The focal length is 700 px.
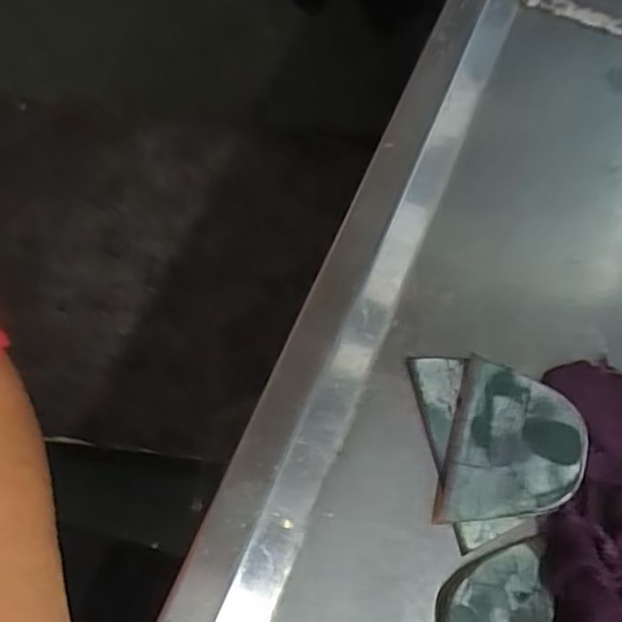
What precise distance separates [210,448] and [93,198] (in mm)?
476

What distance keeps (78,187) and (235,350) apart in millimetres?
397

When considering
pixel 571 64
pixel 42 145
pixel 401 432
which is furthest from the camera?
pixel 42 145

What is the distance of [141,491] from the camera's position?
0.971 m

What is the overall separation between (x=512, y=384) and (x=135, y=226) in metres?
0.909

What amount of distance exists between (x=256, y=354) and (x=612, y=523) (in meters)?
0.750

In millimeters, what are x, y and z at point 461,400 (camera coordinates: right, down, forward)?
(74, 45, 338)

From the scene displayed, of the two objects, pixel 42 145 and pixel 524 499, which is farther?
pixel 42 145

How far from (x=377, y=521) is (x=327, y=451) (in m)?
0.041

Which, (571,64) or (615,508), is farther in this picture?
(571,64)

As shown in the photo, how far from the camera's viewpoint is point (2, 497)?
26.7cm

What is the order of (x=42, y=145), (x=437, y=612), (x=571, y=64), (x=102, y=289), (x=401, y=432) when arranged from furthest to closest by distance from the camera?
(x=42, y=145), (x=102, y=289), (x=571, y=64), (x=401, y=432), (x=437, y=612)

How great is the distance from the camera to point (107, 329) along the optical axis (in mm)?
1057

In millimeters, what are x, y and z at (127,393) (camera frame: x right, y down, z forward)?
(-267, 126, 1011)

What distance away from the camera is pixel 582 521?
0.300 metres

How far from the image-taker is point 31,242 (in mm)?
1153

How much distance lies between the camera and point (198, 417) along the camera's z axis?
988mm

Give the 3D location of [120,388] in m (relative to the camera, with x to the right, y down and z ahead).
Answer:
(-0.279, 0.119, 1.017)

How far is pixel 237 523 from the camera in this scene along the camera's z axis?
30.0cm

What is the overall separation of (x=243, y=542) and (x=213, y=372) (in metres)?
0.736

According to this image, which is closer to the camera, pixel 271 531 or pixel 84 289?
pixel 271 531

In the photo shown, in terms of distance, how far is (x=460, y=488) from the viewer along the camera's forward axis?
1.022ft

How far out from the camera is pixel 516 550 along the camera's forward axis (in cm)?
30.1
